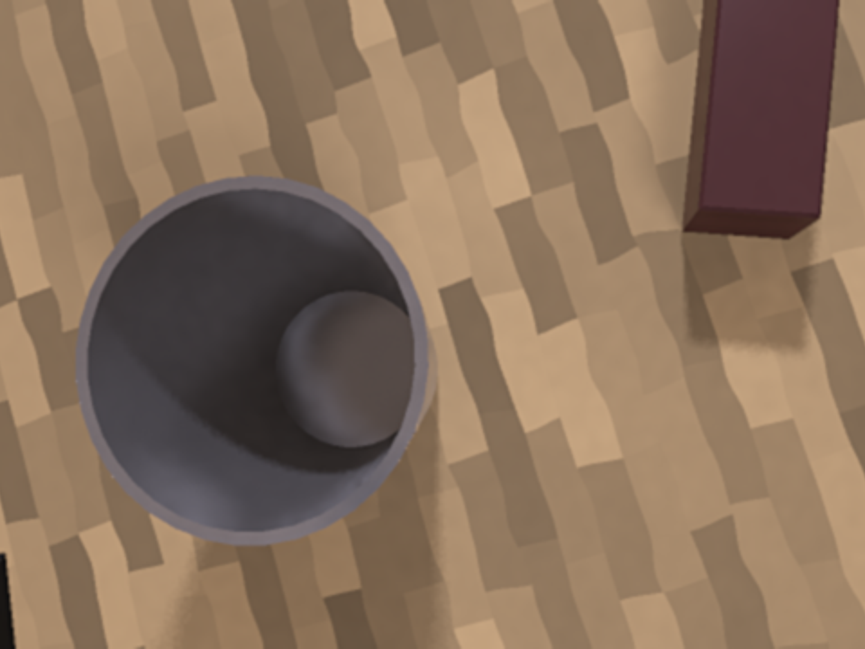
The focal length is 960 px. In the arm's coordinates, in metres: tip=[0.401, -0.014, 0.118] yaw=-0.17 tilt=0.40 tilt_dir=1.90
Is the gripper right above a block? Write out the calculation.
Block: at (761, 118)
Going straight down, the gripper lands at: (523, 478)
Offset right in the picture: about 0.067 m
Offset up in the picture: about 0.107 m
Picture right, in the arm's axes = (cos(yaw), sin(yaw)) = (cos(-0.17), sin(-0.17)) = (0.986, -0.169)
Picture up, in the arm's axes = (-sin(yaw), cos(yaw)) = (0.169, 0.986)
Move = offset right * picture right + offset up * picture up = 0.067 * (0.986, -0.169) + 0.107 * (0.169, 0.986) = (0.084, 0.094) m
Target = tip + move = (0.401, -0.014) + (0.084, 0.094) = (0.485, 0.080) m
Length of the move = sqrt(0.084^2 + 0.094^2) = 0.126 m
Lined up (within 0.02 m)? 0.126 >= 0.02, so no
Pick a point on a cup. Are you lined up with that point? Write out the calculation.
Cup: at (253, 361)
Going straight down, the gripper lands at: (523, 478)
Offset right in the picture: about -0.087 m
Offset up in the picture: about 0.038 m
Picture right, in the arm's axes = (cos(yaw), sin(yaw)) = (cos(-0.17), sin(-0.17)) = (0.986, -0.169)
Picture up, in the arm's axes = (-sin(yaw), cos(yaw)) = (0.169, 0.986)
Move = offset right * picture right + offset up * picture up = -0.087 * (0.986, -0.169) + 0.038 * (0.169, 0.986) = (-0.079, 0.052) m
Target = tip + move = (0.401, -0.014) + (-0.079, 0.052) = (0.322, 0.038) m
Length of the move = sqrt((-0.079)^2 + 0.052^2) = 0.095 m
Lined up (within 0.02 m)? 0.095 >= 0.02, so no
